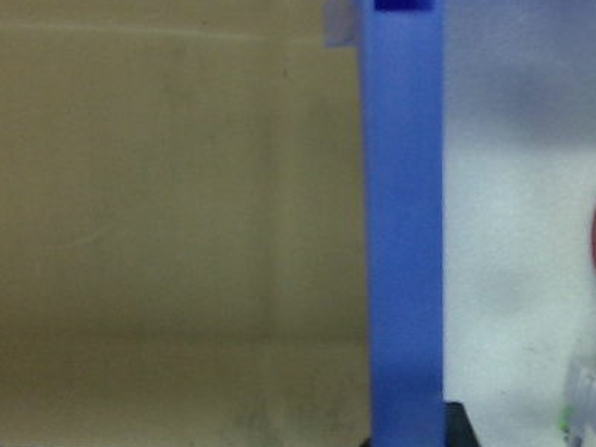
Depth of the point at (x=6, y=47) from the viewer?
34.7 centimeters
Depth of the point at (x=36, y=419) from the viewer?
40.2 centimeters
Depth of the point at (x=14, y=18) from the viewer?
34.3 centimeters
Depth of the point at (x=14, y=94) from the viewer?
35.3 centimeters
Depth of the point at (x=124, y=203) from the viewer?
36.5 centimeters
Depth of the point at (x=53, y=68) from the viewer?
34.8 centimeters
